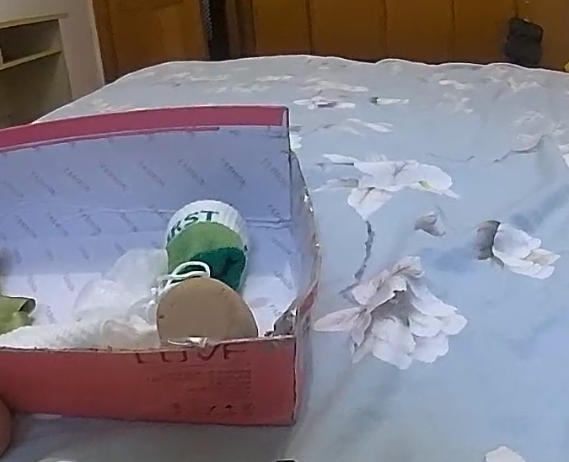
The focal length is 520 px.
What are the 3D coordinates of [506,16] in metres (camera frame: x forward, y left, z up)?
(2.709, -1.344, 1.313)

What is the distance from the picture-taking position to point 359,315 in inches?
10.93

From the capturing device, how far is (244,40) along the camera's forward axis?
3.290 metres

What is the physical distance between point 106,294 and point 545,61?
10.677ft

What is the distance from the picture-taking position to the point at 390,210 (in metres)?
0.368

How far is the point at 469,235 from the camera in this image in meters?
0.329

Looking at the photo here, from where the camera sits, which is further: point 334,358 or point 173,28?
point 173,28

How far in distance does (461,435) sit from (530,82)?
1.285 m

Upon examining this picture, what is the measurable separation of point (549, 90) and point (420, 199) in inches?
39.09

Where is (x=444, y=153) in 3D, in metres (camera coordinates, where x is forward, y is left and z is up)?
(0.555, -0.178, 0.090)

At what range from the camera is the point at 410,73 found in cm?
118.7

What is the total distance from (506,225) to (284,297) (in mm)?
175

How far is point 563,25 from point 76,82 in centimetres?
307.4

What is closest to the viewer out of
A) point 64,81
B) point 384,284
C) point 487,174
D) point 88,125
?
point 384,284

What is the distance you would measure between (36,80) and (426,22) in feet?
6.899

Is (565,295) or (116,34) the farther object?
(116,34)

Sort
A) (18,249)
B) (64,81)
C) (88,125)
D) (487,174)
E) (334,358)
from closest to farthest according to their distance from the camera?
(334,358)
(88,125)
(18,249)
(487,174)
(64,81)

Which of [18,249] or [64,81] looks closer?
[18,249]

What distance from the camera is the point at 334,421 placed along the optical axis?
213 millimetres

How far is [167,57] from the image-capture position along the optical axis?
3330 mm

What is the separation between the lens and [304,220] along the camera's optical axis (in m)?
0.290

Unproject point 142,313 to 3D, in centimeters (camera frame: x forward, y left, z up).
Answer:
(24.4, 6.9, -4.0)

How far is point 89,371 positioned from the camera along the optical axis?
0.652 ft
